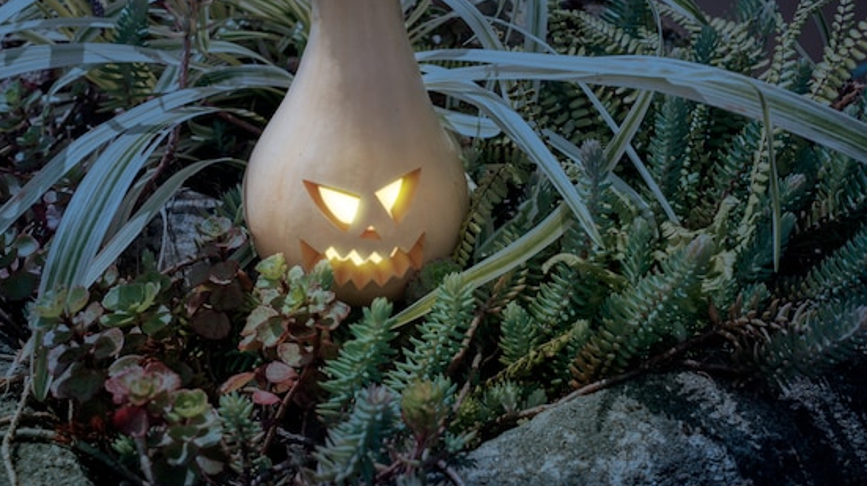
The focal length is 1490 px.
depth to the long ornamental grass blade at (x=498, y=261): 898 mm.
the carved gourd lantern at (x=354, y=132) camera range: 895 mm.
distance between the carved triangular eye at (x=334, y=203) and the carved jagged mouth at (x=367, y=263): 43 mm.
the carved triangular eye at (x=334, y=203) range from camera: 919 mm.
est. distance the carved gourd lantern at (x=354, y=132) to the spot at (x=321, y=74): 41 mm.
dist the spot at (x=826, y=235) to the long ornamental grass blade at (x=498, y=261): 220 mm.
